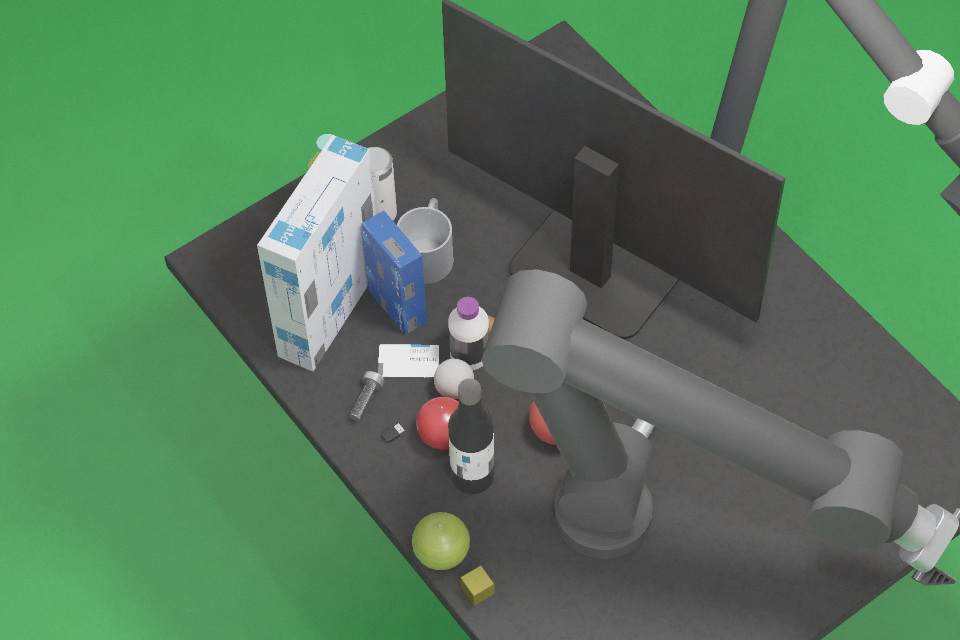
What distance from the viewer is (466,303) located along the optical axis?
2.75 meters

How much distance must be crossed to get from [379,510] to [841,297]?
0.74m

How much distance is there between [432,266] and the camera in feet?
9.47

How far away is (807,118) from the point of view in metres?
3.97

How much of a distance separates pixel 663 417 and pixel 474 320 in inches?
17.96

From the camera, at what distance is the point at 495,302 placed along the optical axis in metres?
2.90

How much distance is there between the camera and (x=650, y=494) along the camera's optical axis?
8.833 feet

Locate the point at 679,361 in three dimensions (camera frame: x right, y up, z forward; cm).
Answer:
(28.4, -5.9, 284.3)

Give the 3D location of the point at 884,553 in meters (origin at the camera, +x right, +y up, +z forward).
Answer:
(0.542, -0.313, 2.674)

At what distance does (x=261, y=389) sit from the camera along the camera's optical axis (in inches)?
143.57

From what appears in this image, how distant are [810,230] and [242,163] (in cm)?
111.4

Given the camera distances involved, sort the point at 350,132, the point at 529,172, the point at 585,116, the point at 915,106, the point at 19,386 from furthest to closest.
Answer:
1. the point at 350,132
2. the point at 19,386
3. the point at 529,172
4. the point at 585,116
5. the point at 915,106

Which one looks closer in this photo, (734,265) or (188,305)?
(734,265)

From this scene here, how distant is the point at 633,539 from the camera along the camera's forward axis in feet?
8.71

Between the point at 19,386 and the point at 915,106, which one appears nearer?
the point at 915,106

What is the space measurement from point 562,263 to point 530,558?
47.6cm

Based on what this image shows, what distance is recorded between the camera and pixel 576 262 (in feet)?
9.48
